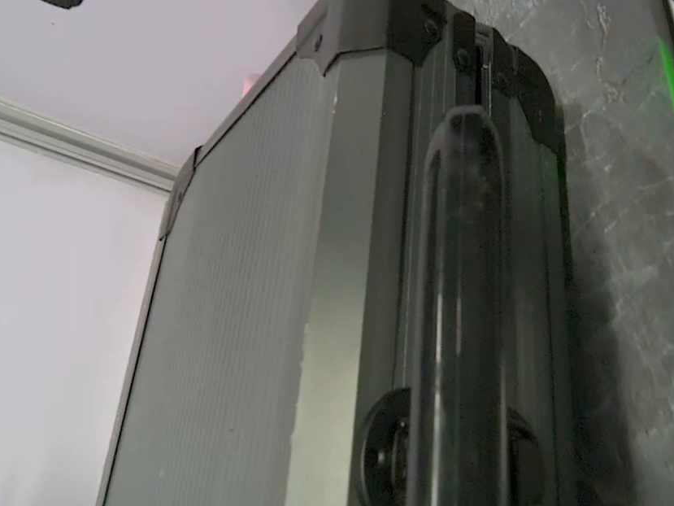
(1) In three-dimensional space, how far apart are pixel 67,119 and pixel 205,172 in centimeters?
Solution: 60 centimetres
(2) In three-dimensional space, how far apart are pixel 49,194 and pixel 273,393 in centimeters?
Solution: 75 centimetres
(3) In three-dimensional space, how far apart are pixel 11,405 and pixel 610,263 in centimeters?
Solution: 72 centimetres
